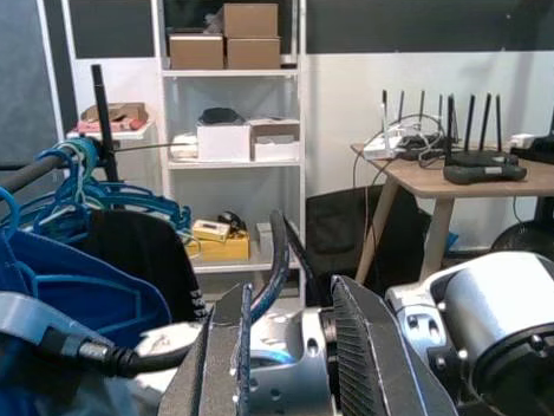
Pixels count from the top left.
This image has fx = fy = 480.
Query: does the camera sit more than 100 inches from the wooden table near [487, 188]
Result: no
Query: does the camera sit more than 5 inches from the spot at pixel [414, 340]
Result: yes
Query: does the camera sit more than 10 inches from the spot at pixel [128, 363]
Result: no
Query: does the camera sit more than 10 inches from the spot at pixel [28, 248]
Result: yes
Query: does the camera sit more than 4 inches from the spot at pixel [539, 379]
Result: yes
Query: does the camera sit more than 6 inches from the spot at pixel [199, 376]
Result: no
